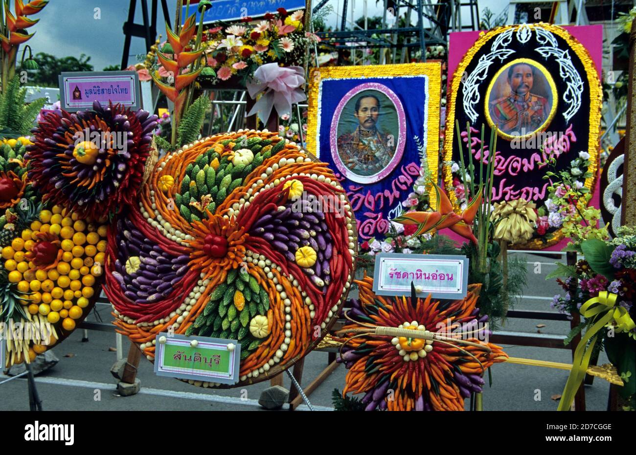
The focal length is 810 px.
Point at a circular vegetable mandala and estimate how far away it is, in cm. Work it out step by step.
Location: (235, 250)
Edge pixels: (105, 290), (352, 217)
Apparent size = sqrt((352 - 105)^2 + (290 - 217)^2) = 258 px
Actual size: about 93.4 cm
Depth = focal length * actual size / apparent size = 810 * 93.4 / 258 = 293.2 cm
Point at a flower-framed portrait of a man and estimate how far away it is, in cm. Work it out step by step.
Location: (376, 135)
Edge pixels: (374, 66), (379, 238)
Apparent size = sqrt((379 - 374)^2 + (238 - 66)^2) = 172 px
Actual size: about 103.9 cm
Depth = focal length * actual size / apparent size = 810 * 103.9 / 172 = 489.3 cm
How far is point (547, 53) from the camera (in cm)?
459.6
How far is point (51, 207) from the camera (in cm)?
313.4
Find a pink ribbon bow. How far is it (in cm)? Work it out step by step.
Location: (276, 89)
Edge pixels: (247, 112), (303, 69)
Apparent size = sqrt((303 - 247)^2 + (112 - 69)^2) = 71 px
Actual size: about 35.7 cm
Depth = focal length * actual size / apparent size = 810 * 35.7 / 71 = 407.3 cm
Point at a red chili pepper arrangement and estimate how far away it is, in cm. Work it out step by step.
Location: (415, 357)
Edge pixels: (343, 348), (507, 355)
Apparent size = sqrt((507 - 343)^2 + (355 - 348)^2) = 164 px
Actual size: about 58.5 cm
Depth = focal length * actual size / apparent size = 810 * 58.5 / 164 = 288.9 cm
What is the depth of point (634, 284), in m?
2.845
